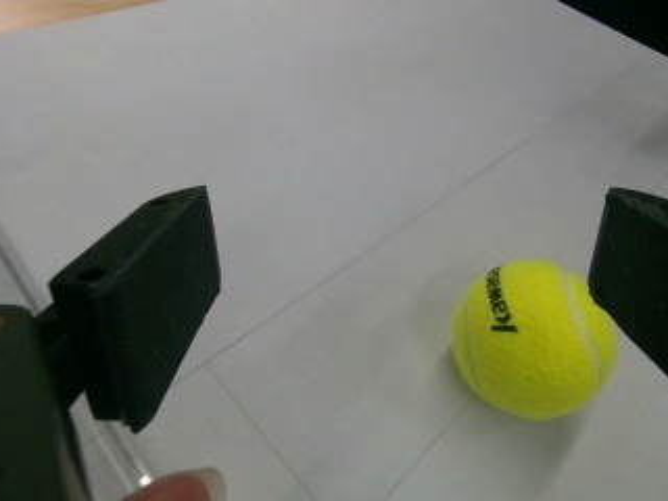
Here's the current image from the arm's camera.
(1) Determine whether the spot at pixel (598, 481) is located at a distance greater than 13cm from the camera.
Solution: yes
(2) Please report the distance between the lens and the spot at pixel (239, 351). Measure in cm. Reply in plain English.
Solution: In this image, the depth of the spot at pixel (239, 351) is roughly 20.7cm.
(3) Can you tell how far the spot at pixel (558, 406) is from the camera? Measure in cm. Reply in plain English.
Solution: The spot at pixel (558, 406) has a depth from the camera of 16.6cm.
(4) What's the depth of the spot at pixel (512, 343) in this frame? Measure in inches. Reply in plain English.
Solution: The distance between the lens and the spot at pixel (512, 343) is 6.5in.
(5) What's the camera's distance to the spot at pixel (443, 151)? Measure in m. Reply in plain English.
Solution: The spot at pixel (443, 151) has a depth from the camera of 0.315m.
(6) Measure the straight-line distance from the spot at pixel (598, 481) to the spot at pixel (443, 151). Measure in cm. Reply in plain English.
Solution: The distance of the spot at pixel (598, 481) from the spot at pixel (443, 151) is about 21.7cm.
